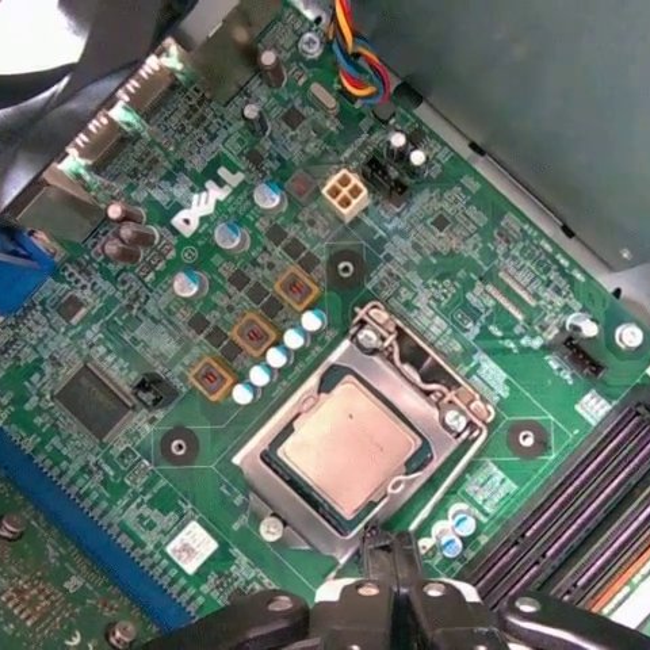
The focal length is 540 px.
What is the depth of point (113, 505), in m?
0.16
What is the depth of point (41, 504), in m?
0.15
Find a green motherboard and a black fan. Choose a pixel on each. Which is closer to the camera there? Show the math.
Green motherboard: pixel (455, 260), depth ~ 16.4 cm
Black fan: pixel (34, 111), depth ~ 11.3 cm
Compare the depths: 11.3 < 16.4
Closer to the camera: black fan
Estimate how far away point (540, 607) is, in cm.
10.1
